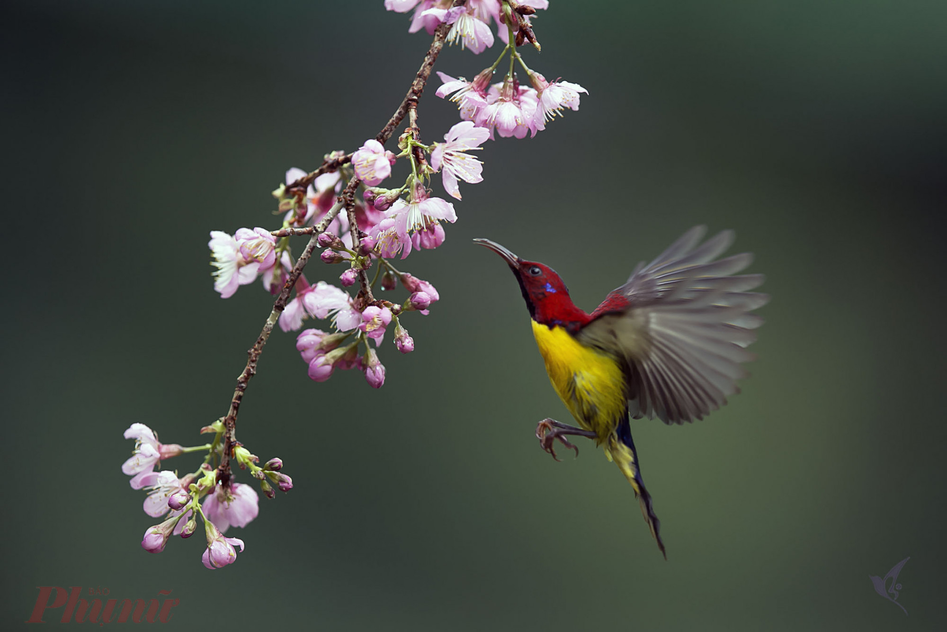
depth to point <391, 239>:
33.6 cm
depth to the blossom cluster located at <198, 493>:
31.6 cm
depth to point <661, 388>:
36.8 cm
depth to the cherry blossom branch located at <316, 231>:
30.5 cm
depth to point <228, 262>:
36.5 cm
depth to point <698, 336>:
33.8 cm
